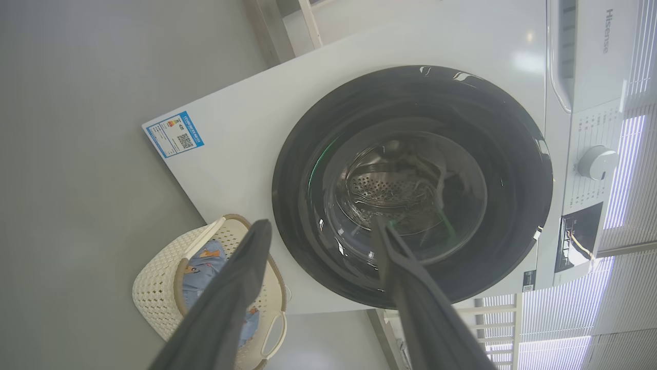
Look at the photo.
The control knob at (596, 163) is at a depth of 0.389 m.
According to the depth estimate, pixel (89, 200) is 0.394 m from the camera.
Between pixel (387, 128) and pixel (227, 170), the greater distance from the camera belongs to pixel (227, 170).
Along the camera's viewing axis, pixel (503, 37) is 0.332 m out.
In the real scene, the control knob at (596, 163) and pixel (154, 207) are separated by 0.797 m, point to point.
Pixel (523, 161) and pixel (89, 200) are 0.688 m apart.
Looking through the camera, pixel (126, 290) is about 0.417 m away.
